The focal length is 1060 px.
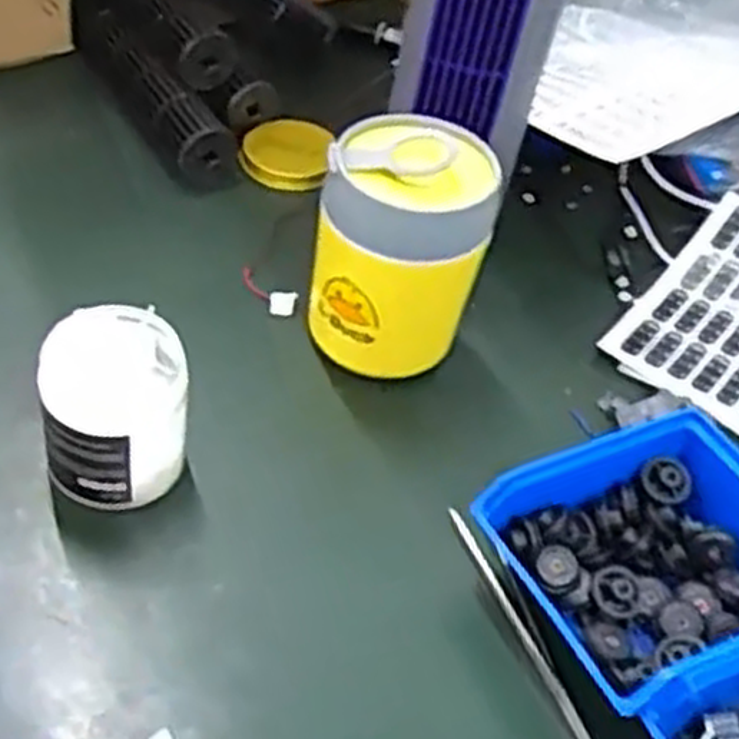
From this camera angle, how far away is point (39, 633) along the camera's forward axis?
49.2 centimetres

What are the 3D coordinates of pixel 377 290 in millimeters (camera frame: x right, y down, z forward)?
(3, -44, 590)

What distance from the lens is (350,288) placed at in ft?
1.96

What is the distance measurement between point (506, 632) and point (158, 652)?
0.562ft

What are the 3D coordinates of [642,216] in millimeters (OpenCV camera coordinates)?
(190, -108, 789)

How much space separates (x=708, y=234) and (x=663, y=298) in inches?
2.82

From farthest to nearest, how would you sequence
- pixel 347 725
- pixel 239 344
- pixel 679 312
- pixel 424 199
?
1. pixel 679 312
2. pixel 239 344
3. pixel 424 199
4. pixel 347 725

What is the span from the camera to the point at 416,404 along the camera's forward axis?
25.36 inches

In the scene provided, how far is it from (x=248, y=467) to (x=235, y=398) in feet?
0.16

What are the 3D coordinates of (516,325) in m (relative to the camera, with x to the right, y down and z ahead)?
(0.091, -0.028, 0.695)

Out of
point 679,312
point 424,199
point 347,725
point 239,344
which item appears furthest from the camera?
point 679,312

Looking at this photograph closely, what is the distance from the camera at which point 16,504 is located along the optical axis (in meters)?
0.55

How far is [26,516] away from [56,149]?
1.066 ft

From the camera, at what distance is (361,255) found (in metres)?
0.58

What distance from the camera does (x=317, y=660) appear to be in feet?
1.67

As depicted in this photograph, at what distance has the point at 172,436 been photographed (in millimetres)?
541

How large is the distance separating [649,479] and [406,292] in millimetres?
158

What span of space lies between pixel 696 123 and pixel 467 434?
284mm

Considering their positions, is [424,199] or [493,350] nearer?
[424,199]

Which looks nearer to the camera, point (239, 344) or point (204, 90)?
point (239, 344)

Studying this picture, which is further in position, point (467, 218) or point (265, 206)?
point (265, 206)

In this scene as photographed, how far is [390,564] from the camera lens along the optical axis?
556 mm

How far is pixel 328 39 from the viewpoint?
2.856 ft
